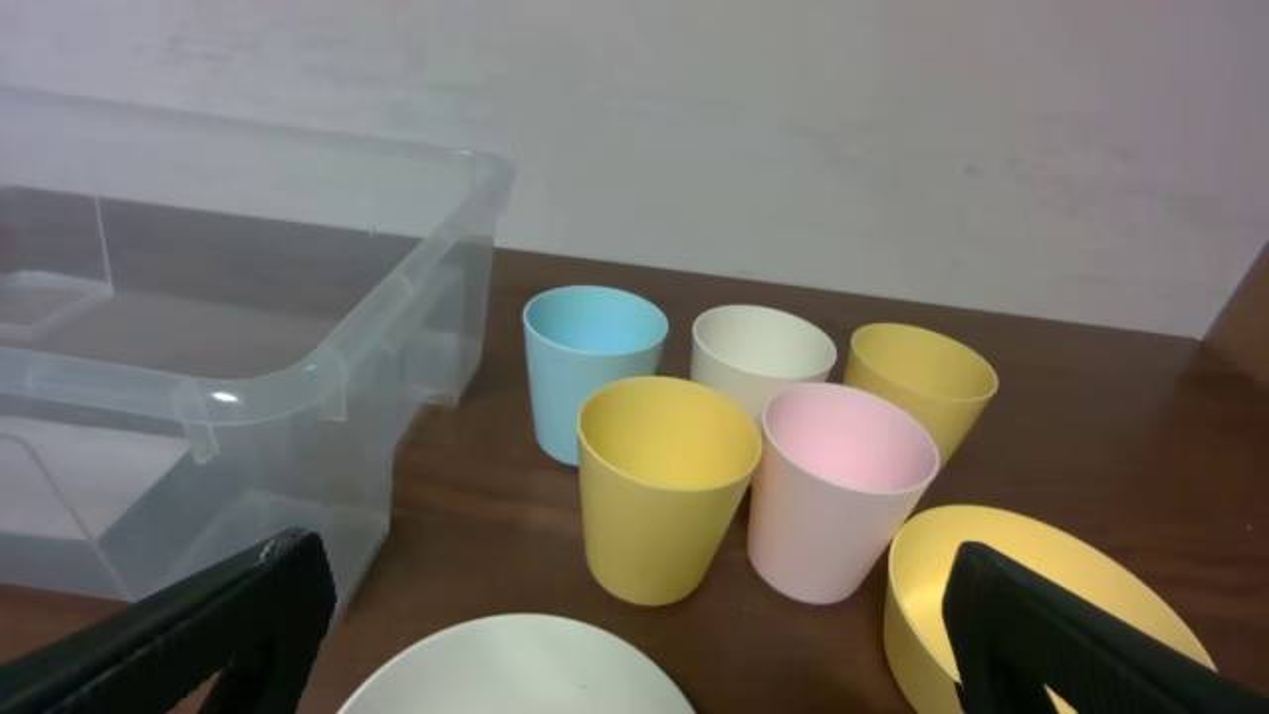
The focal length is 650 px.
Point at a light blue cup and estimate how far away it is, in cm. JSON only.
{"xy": [597, 328], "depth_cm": 36.7}
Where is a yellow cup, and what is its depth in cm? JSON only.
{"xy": [667, 435], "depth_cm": 29.7}
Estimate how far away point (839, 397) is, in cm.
30.0
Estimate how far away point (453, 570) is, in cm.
29.2
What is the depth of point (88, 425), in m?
0.19
